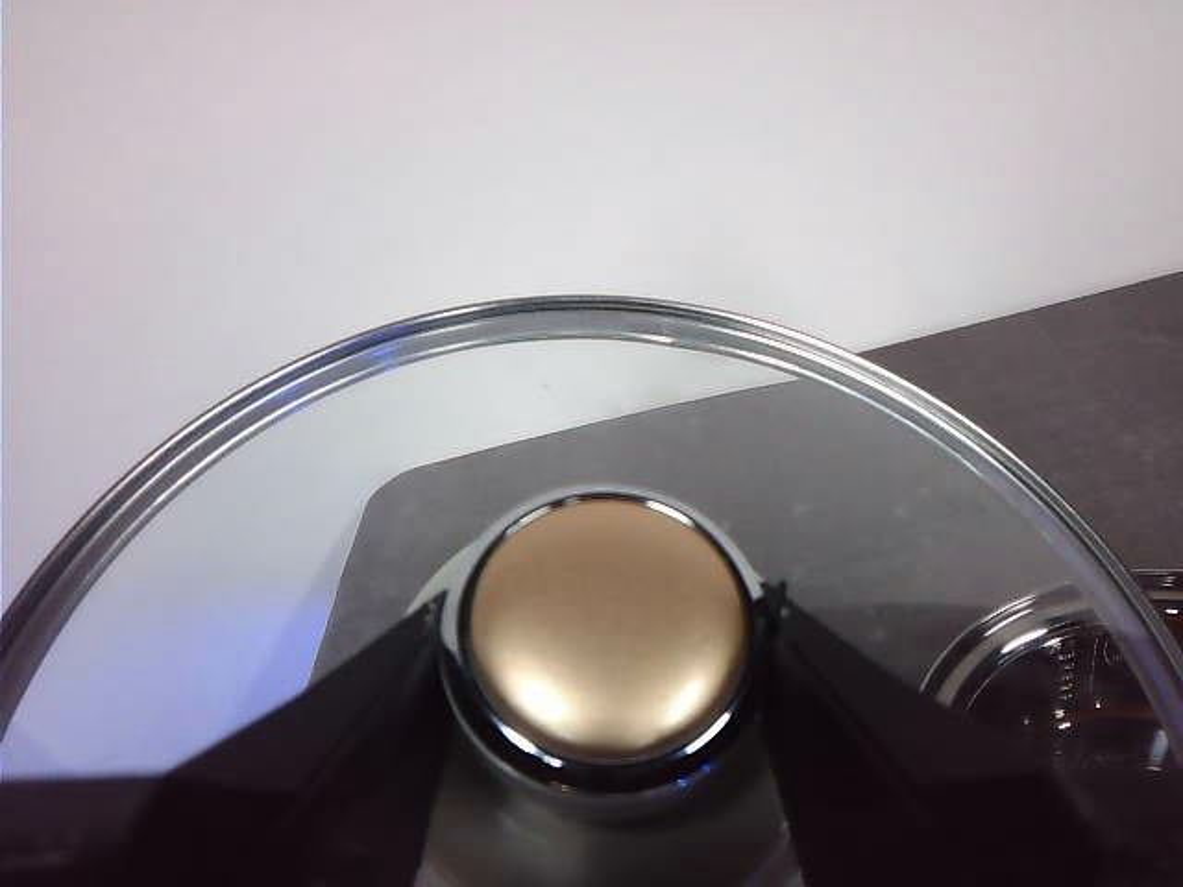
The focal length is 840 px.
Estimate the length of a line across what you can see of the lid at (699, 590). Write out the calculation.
Real size ≈ 22.0 cm
Opposite edges: (23, 590), (1141, 590)
Size in pixels = 1141 - 23 = 1118 px
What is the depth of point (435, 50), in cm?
66.0
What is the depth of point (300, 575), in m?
0.803
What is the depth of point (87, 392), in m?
0.766
